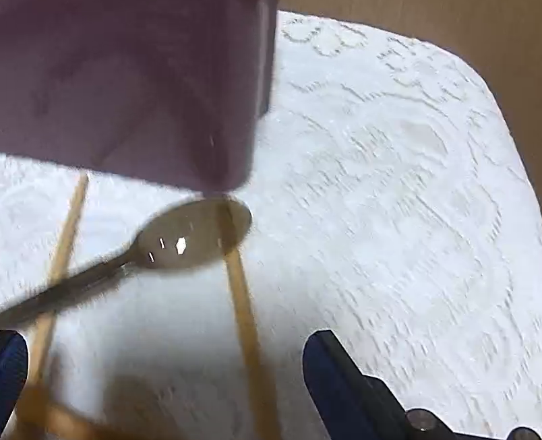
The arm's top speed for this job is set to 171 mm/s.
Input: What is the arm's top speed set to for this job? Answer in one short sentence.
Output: The arm's top speed is set to 171 mm/s.
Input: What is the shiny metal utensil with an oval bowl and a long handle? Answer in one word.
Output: Spoon
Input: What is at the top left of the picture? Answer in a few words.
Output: A dark purplish box-like container
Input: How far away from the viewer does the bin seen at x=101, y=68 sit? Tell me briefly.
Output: Close to 13.5 centimetres.
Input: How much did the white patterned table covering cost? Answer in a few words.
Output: Can't tell from the photo
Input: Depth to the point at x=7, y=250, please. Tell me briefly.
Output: Depth: 15.5 centimetres.
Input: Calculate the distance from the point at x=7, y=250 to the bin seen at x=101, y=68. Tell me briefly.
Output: About 9.2 centimetres, straight-line.
